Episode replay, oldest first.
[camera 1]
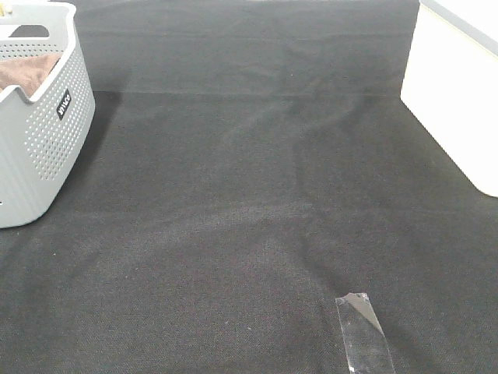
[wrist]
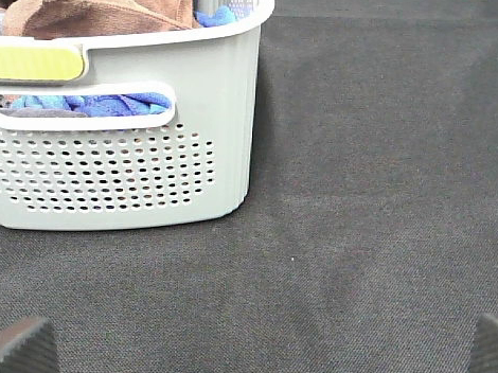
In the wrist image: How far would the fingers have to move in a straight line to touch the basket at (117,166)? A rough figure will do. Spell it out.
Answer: Two hundred ninety-six millimetres
